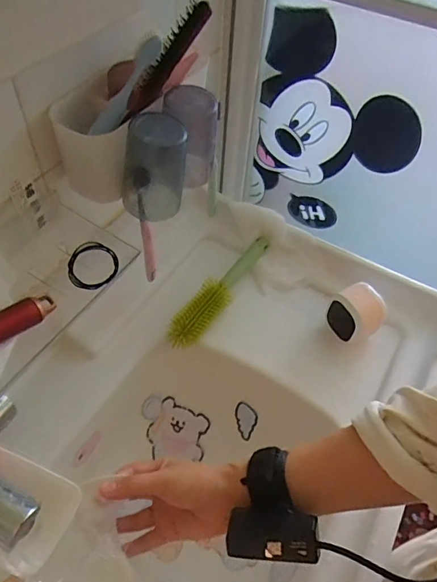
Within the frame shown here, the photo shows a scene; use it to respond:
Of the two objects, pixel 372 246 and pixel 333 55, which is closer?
pixel 333 55

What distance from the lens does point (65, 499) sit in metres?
0.310

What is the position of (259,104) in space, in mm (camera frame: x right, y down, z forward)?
(65, -299, 720)

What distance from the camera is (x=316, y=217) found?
0.813 metres

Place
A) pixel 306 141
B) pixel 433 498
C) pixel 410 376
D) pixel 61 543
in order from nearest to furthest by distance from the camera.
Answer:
pixel 61 543
pixel 433 498
pixel 410 376
pixel 306 141

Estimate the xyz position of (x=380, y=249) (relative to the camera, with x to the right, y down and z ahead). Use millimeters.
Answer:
(288, -73, 800)

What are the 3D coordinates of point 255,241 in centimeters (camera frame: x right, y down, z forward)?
(5.5, -7.4, 67.6)

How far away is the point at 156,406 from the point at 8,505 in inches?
14.11

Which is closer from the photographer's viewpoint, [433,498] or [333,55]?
[433,498]

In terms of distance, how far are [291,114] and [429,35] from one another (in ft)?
0.714

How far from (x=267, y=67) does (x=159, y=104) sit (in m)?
0.299

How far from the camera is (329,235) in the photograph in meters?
0.821

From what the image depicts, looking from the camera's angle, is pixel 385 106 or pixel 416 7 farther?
pixel 385 106

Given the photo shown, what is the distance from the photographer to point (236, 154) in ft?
2.641

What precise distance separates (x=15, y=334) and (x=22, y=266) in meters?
0.091

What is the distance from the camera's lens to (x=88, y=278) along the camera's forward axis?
0.486 metres

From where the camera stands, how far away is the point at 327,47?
62.2 cm

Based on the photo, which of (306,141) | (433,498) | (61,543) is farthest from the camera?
(306,141)

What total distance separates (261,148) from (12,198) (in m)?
0.455

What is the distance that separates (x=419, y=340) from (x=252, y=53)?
0.475 metres

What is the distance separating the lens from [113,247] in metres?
0.491

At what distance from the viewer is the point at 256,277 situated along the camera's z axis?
0.671 meters

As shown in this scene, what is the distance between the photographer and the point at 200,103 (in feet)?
1.490
